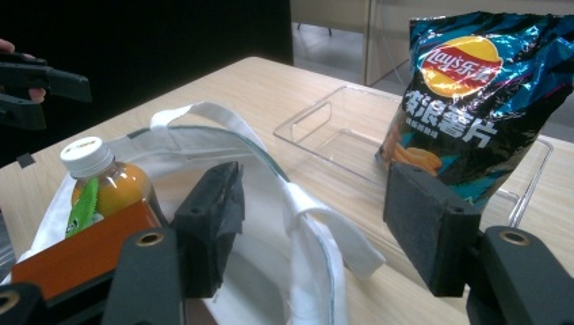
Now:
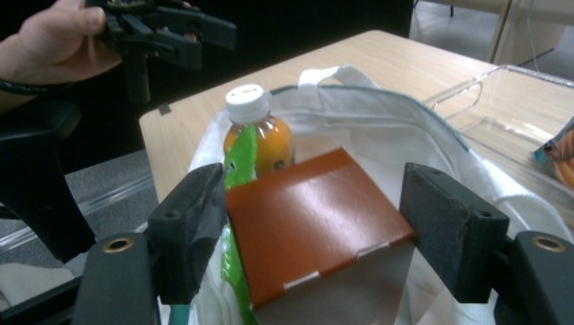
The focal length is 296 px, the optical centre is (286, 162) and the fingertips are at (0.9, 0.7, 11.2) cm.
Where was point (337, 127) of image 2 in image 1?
[198, 162]
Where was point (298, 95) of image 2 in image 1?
[154, 136]
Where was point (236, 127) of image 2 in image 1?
[81, 182]
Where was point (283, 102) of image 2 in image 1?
[143, 144]
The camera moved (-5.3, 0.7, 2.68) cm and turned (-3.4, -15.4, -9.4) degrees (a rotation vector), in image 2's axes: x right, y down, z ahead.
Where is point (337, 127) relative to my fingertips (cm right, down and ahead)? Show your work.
Same point in image 1: (198, 162)
Lens distortion: small
Corrected for the turn = (198, 162) rotated by (3.4, 15.4, 9.4) degrees = (282, 137)
Shift in x = 282 − 337 = -55 px
Pixels from centre = 282 − 286 = -4 px
Depth = (focal length × move right − pixels from centre × move ahead) / shift = (296 × (-5.3) − (-4) × 2.68) / (-55) = (-1568.8 − (-10.72)) / (-55) = -1558.08 / (-55) = 28.3 cm
Right of the camera = (x − centre x) × depth / focal length = (337 − 286) × 28.3 / 296 = 4.9 cm
Down from the camera = (y − centre y) × depth / focal length = (127 − 162) × 28.3 / 296 = -3.3 cm
Offset = (right, down, depth) − fingertips = (4.9, -3.3, 28.3) − (0.9, 0.7, 11.2) = (4.0, -4.0, 17.1) cm
Is that point where the fingertips would close? no
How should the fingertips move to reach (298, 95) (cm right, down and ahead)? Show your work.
Same point in image 1: (154, 136)
Lens distortion: small
Corrected for the turn = (154, 136) rotated by (3.4, 15.4, 9.4) degrees = (247, 107)
Shift in x = 247 − 298 = -51 px
Pixels from centre = 247 − 286 = -39 px
Depth = (focal length × move right − pixels from centre × move ahead) / shift = (296 × (-5.3) − (-39) × 2.68) / (-51) = (-1568.8 − (-104.52)) / (-51) = -1464.28 / (-51) = 28.7 cm
Right of the camera = (x − centre x) × depth / focal length = (298 − 286) × 28.7 / 296 = 1.2 cm
Down from the camera = (y − centre y) × depth / focal length = (95 − 162) × 28.7 / 296 = -6.5 cm
Offset = (right, down, depth) − fingertips = (1.2, -6.5, 28.7) − (0.9, 0.7, 11.2) = (0.3, -7.2, 17.5) cm
Is that point where the fingertips would close? no
